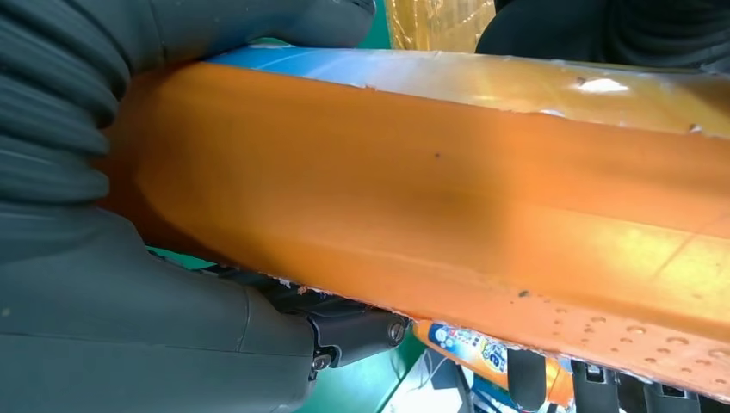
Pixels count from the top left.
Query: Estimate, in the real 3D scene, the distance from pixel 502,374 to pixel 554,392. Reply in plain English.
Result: Pixel 554,392 lies at a distance from pixel 502,374 of about 7.3 cm.
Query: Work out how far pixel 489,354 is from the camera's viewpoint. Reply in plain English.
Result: The distance between the lens and pixel 489,354 is 56.7 cm.
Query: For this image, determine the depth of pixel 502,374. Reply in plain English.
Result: The distance between the camera and pixel 502,374 comes out to 56.1 cm.
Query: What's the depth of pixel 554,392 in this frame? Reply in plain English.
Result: The picture puts pixel 554,392 at a depth of 52.7 cm.
